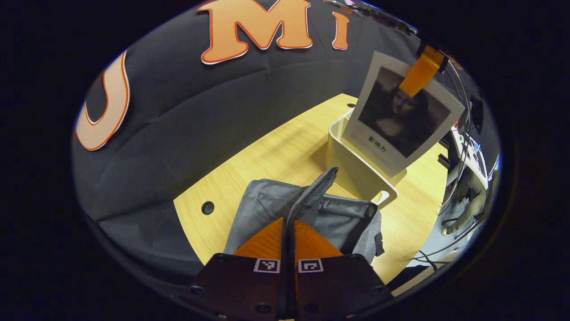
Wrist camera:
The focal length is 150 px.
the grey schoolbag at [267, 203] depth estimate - 384 mm.
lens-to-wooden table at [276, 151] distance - 545 mm.
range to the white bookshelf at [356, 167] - 319 mm.
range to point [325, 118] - 641 mm.
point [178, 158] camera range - 365 mm.
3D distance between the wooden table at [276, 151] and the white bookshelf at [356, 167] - 314 mm.
